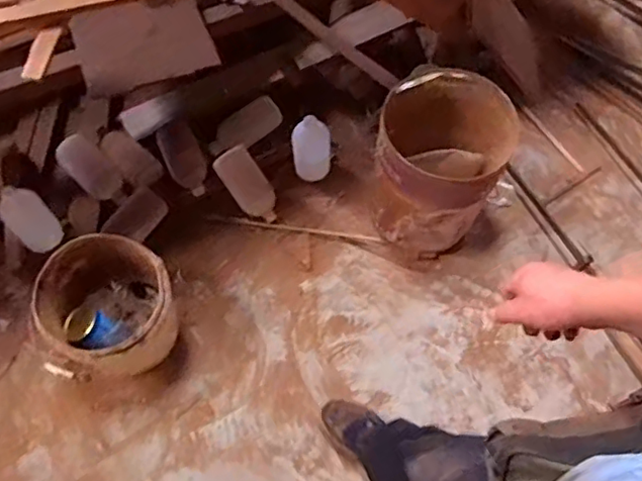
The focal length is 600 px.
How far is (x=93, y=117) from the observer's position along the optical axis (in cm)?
158.6

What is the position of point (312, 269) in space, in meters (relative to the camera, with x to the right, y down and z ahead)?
(-0.020, 0.071, 1.478)

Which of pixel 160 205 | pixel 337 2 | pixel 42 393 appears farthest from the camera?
pixel 337 2

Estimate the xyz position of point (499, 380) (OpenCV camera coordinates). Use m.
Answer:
(0.412, 0.322, 1.378)

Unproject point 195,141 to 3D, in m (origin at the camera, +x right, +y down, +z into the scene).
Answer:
(-0.327, -0.257, 1.560)

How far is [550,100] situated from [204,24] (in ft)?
3.25

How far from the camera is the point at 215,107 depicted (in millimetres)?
1589

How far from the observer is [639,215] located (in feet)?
5.08

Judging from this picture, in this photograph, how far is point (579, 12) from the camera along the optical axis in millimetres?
1897

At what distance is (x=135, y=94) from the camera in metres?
1.62

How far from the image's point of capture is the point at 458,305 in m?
1.43

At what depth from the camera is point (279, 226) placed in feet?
5.05

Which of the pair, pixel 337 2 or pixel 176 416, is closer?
pixel 176 416

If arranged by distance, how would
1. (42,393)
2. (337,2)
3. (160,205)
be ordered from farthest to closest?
(337,2) > (160,205) > (42,393)

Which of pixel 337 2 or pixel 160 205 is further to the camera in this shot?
pixel 337 2

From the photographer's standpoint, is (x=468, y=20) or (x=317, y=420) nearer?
(x=317, y=420)

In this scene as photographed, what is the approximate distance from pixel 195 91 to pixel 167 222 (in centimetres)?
35.9

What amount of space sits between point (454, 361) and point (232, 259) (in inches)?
23.57

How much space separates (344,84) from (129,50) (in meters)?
0.59

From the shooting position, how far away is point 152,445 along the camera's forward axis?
129.5 centimetres

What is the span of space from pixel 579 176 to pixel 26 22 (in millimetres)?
1342

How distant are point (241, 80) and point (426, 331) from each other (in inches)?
32.29

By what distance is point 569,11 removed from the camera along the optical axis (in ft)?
6.26
